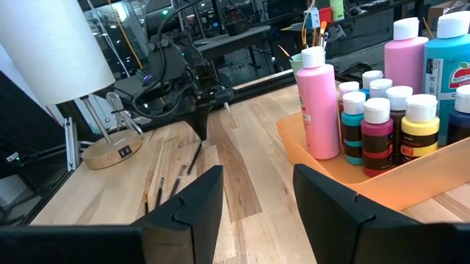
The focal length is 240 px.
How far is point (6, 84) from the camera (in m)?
0.713
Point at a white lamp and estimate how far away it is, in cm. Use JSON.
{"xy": [48, 40], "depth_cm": 44.7}
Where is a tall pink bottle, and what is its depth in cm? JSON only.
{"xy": [316, 76], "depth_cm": 30.5}
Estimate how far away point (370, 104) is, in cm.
27.2
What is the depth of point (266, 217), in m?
0.295
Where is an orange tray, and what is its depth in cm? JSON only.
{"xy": [436, 172], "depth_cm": 23.7}
